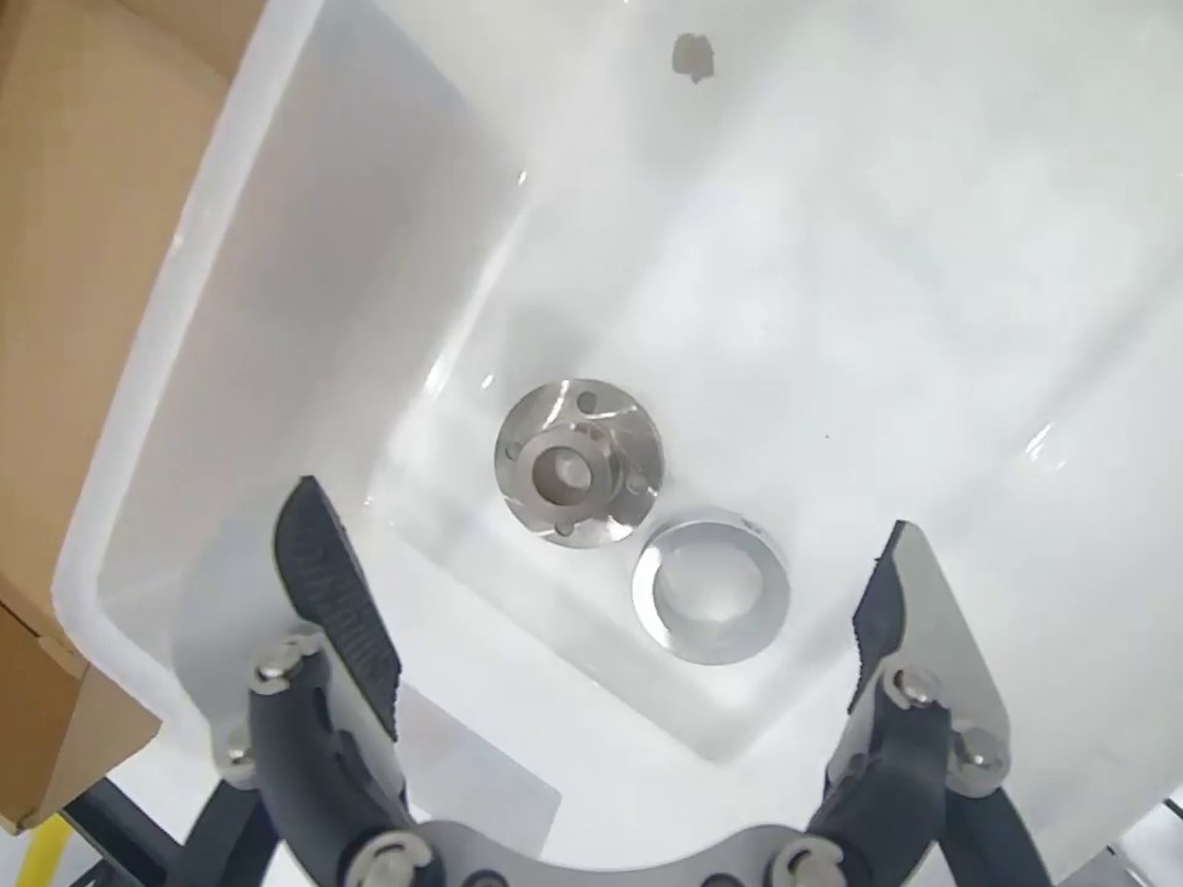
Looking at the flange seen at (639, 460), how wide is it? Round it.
5 cm
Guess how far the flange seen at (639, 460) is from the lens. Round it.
18 cm
